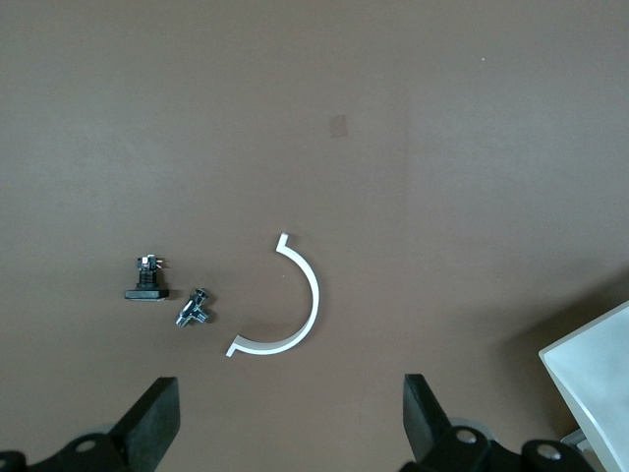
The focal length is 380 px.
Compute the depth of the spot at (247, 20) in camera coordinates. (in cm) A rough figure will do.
Roughly 51 centimetres.
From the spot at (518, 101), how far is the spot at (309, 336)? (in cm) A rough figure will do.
It comes to 44 centimetres.
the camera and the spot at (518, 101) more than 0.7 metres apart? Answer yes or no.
No
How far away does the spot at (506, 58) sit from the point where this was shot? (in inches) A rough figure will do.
Approximately 20 inches.
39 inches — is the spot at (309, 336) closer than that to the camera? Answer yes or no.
Yes
